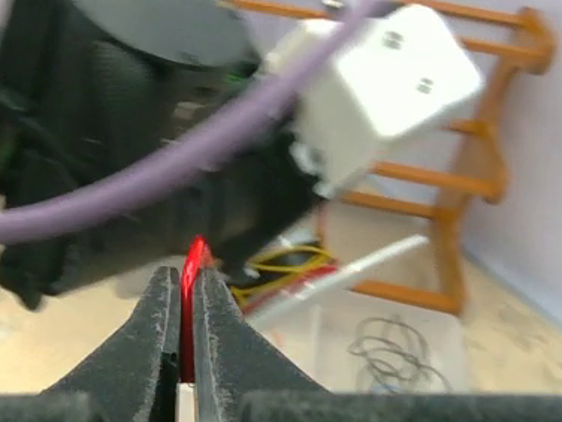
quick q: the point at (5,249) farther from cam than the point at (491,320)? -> no
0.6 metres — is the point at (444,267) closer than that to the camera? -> no
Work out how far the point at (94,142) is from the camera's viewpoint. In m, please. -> About 0.189 metres from the camera.
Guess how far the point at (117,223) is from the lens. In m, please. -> It's roughly 0.224 metres from the lens.
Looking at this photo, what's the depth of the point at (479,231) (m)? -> I'd estimate 0.883 metres.
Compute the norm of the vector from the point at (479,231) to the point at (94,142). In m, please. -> I'd say 0.761 metres.
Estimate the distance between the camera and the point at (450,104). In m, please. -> That's 0.236 metres.
